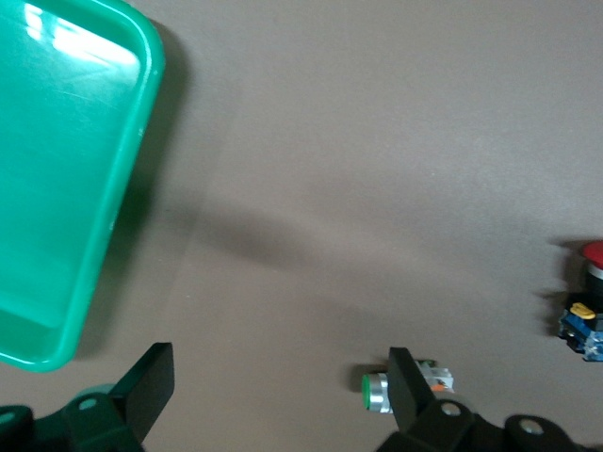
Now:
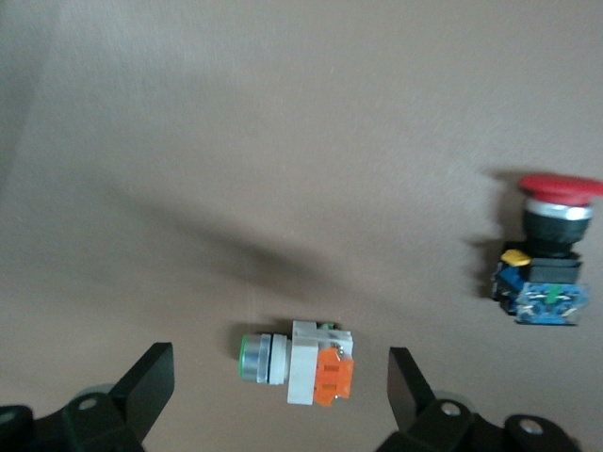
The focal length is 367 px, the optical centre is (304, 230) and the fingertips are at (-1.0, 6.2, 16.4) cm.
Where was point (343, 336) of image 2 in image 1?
[443, 373]
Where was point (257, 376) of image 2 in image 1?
[382, 408]
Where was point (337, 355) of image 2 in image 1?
[444, 390]
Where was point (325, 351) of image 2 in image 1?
[434, 388]
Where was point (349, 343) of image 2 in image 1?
[449, 379]
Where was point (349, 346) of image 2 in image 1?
[450, 382]
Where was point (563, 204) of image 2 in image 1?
out of view
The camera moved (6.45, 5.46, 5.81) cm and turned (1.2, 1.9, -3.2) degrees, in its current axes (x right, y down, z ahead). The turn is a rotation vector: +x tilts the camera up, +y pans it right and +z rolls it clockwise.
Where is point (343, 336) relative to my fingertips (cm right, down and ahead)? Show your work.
Match in image 1: (443, 373)
Lens distortion: small
With the camera's turn undone = (443, 373) rotated by (-1.2, -1.9, 3.2) degrees = (422, 387)
Disparity in x = 422 − 343 = 79 px
Pixels from centre = 422 − 304 = 118 px
Depth = (focal length × move right − pixels from centre × move ahead) ÷ disparity = (367 × 6.45 − 118 × 5.81) ÷ 79 = (2367.15 − 685.58) ÷ 79 = 1681.57 ÷ 79 = 21.3 cm
Right of the camera = (x − centre x) × depth ÷ focal length = (343 − 304) × 21.3 ÷ 367 = 2.3 cm
Down from the camera = (y − centre y) × depth ÷ focal length = (336 − 230) × 21.3 ÷ 367 = 6.2 cm
Offset = (right, down, depth) − fingertips = (2.3, 6.2, 21.3) − (-1.0, 6.2, 16.4) = (3.3, 0.0, 4.9) cm
Between the fingers? no
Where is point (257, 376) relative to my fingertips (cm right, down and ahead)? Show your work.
Match in image 1: (382, 408)
Lens distortion: small
With the camera's turn undone = (382, 408) rotated by (-1.2, -1.9, 3.2) degrees = (360, 420)
Disparity in x = 360 − 257 = 103 px
Pixels from centre = 360 − 304 = 56 px
Depth = (focal length × move right − pixels from centre × move ahead) ÷ disparity = (367 × 6.45 − 56 × 5.81) ÷ 103 = (2367.15 − 325.36) ÷ 103 = 2041.79 ÷ 103 = 19.8 cm
Right of the camera = (x − centre x) × depth ÷ focal length = (257 − 304) × 19.8 ÷ 367 = -2.5 cm
Down from the camera = (y − centre y) × depth ÷ focal length = (376 − 230) × 19.8 ÷ 367 = 7.9 cm
Offset = (right, down, depth) − fingertips = (-2.5, 7.9, 19.8) − (-1.0, 6.2, 16.4) = (-1.5, 1.7, 3.4) cm
Between the fingers? no
